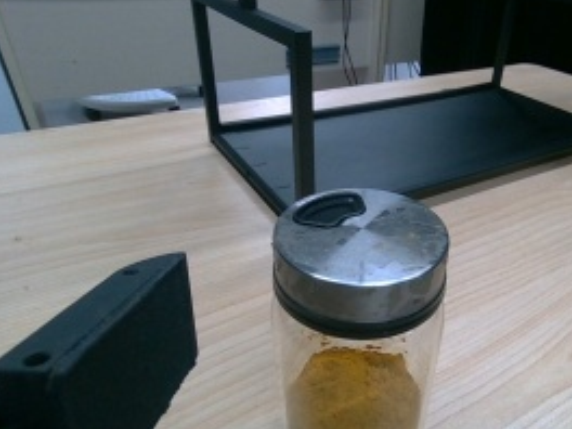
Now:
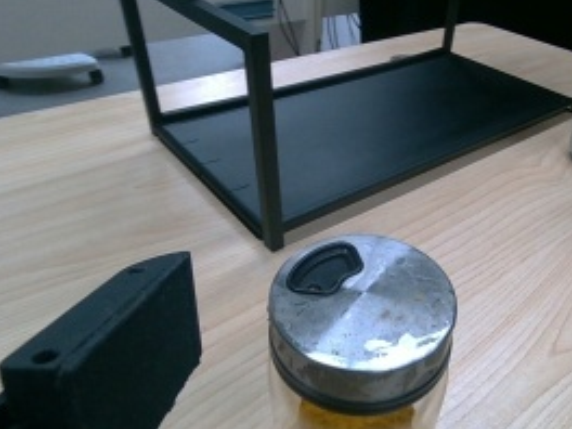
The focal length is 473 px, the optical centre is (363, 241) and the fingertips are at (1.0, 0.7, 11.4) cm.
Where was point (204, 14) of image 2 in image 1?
[260, 20]
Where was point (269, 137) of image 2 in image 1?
[307, 122]
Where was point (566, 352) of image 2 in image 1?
out of view
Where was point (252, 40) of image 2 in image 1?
[296, 37]
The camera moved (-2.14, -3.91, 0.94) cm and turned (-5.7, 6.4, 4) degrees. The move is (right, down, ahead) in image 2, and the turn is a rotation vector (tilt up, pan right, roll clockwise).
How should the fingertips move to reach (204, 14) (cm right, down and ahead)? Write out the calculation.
In image 1: (260, 20)
Lens distortion: small
With the camera's turn undone = (260, 20) rotated by (5.7, -6.4, -4) degrees = (177, -39)
Parallax in y = -39 - 14 = -53 px
Pixels from centre = -39 - 241 = -280 px
Depth = (focal length * move down - pixels from centre * move ahead) / parallax = (473 * (-3.91) - (-280) * 0.94) / (-53) = (-1849.43 - (-263.2)) / (-53) = -1586.23 / (-53) = 29.9 cm
Right of the camera: about -10.2 cm
Down from the camera: about -14.6 cm
From the fingertips = (right, down, depth) - fingertips = (-10.2, -14.6, 29.9) - (1.0, 0.7, 11.4) = (-11.2, -15.3, 18.5) cm
Would closing now pinch that exact spot? no
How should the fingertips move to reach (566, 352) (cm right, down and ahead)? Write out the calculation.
In image 1: out of view, so can't triangulate
Depth by eye: about 31.0 cm
Right of the camera = (x - centre x) * depth / focal length = (566 - 363) * 31.0 / 473 = 13.3 cm
Down from the camera = (y - centre y) * depth / focal length = (352 - 241) * 31.0 / 473 = 7.3 cm
From the fingertips = (right, down, depth) - fingertips = (13.3, 7.3, 31.0) - (1.0, 0.7, 11.4) = (12.3, 6.6, 19.6) cm
Would closing now pinch that exact spot? no
